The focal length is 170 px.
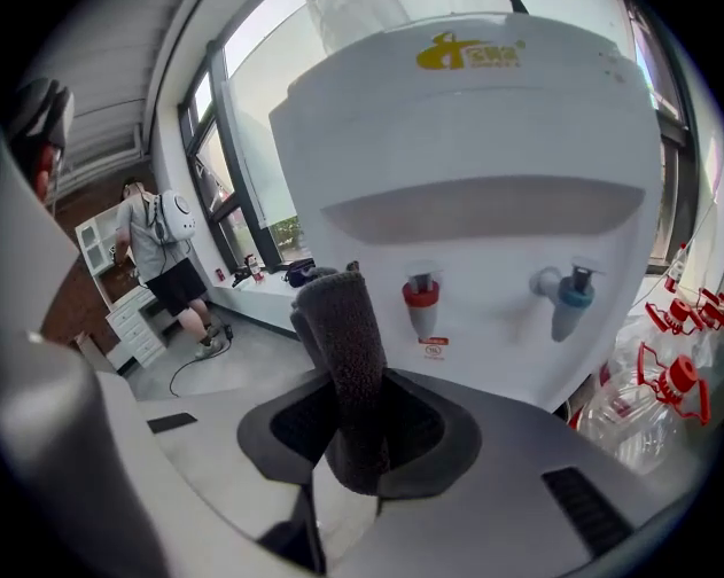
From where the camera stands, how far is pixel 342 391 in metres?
0.08

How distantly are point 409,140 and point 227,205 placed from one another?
1.90 meters

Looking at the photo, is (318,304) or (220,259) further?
(220,259)

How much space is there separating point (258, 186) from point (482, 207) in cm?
143.4

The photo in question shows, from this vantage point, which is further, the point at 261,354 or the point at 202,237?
the point at 202,237

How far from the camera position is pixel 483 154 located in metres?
0.07

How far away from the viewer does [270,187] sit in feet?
3.28

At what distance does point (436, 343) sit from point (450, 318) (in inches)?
1.67

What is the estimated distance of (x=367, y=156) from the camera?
3.64 inches

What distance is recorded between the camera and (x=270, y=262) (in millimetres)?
1322

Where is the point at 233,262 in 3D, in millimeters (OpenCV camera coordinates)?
(-1590, -330, 1849)

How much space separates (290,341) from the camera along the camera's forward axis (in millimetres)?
1148

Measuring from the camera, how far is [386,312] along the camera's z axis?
183 millimetres

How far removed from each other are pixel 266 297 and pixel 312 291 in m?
1.11

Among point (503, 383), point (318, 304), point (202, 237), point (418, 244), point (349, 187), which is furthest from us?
point (202, 237)

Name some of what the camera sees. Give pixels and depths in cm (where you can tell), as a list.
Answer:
- red tap (420, 298): 11.1 cm
- cloth (341, 340): 8.6 cm
- water dispenser (476, 169)

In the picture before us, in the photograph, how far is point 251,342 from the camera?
1258 millimetres

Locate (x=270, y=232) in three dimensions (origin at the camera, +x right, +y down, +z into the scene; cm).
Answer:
(-74.0, -45.7, 126.6)
